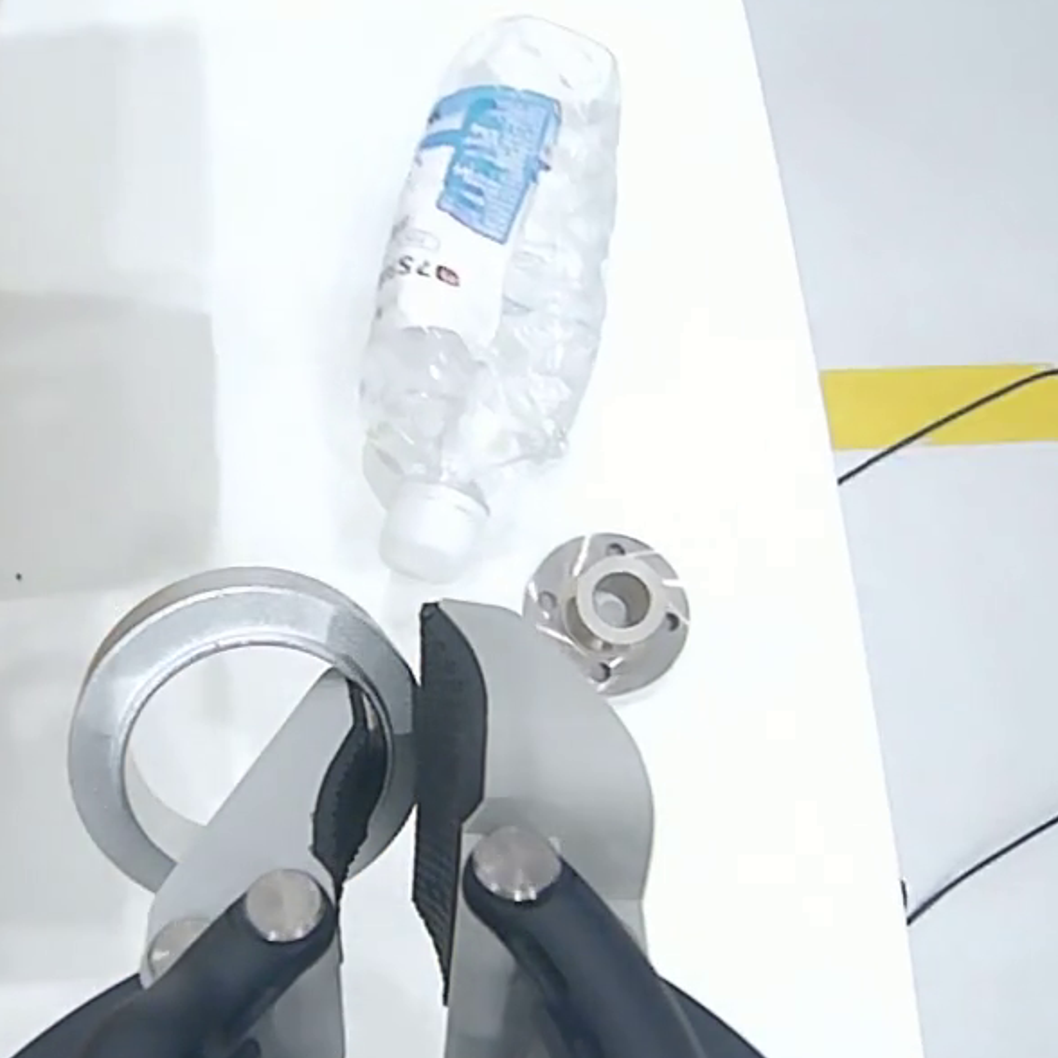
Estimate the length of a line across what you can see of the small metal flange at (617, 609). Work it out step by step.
True span ≈ 5.6 cm
Edges: (556, 548), (672, 664)
Span in the image = sqrt((672 - 556)^2 + (664 - 548)^2) = 164 px
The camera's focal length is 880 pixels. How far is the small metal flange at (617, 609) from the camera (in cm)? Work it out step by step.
Depth = focal length * true span / span in the image = 880 * 5.6 / 164 = 30.0 cm
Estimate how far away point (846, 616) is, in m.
0.31
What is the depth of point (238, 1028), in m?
0.07
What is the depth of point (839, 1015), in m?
0.28
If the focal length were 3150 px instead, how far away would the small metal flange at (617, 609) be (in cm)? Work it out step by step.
Depth = focal length * true span / span in the image = 3150 * 5.6 / 164 = 107.6 cm
